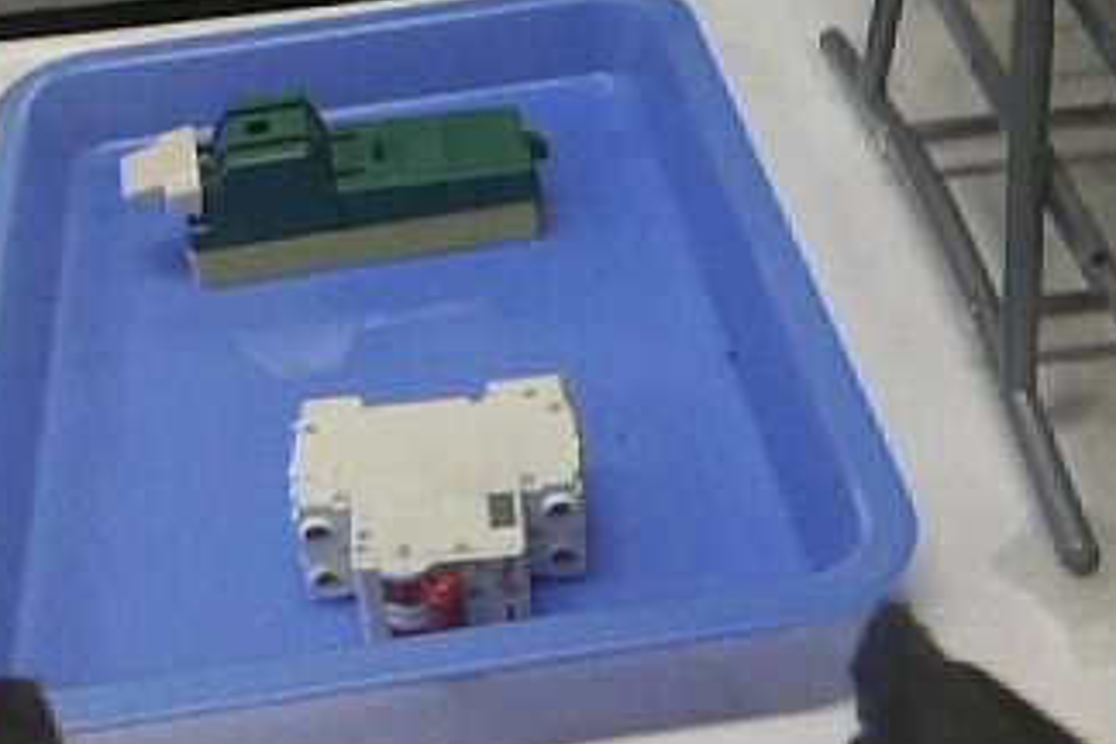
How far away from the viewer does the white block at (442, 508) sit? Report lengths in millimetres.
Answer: 428 mm
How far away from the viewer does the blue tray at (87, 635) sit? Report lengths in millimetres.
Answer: 453 mm
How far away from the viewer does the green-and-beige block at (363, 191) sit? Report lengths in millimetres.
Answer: 546 mm
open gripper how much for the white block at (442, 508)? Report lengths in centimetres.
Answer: 7.3 cm
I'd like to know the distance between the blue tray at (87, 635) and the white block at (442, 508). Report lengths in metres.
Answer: 0.104 m
